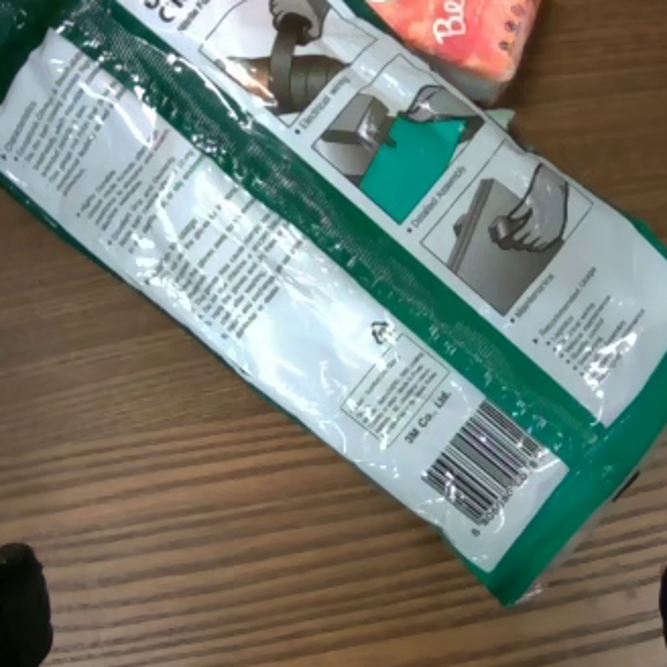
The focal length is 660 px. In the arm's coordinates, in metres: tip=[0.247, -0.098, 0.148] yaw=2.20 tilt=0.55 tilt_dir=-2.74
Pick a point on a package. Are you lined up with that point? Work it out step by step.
Package: at (474, 326)
Spot straight below the gripper: (307, 463)
Error right in the picture ≈ 0.054 m
Error up in the picture ≈ 0.051 m
Picture right, in the arm's axes = (cos(yaw), sin(yaw)) = (cos(2.20), sin(2.20)) = (-0.589, 0.808)
Picture up, in the arm's axes = (-sin(yaw), cos(yaw)) = (-0.808, -0.589)
Move = error right × picture right + error up × picture up = 0.054 × (-0.589, 0.808) + 0.051 × (-0.808, -0.589) = (-0.073, 0.014) m
Goal = tip + move = (0.247, -0.098) + (-0.073, 0.014) = (0.174, -0.084) m
Length of the move = √((-0.073)² + 0.014²) = 0.074 m
Lined up (within 0.02 m)? 0.074 ≥ 0.02, so no
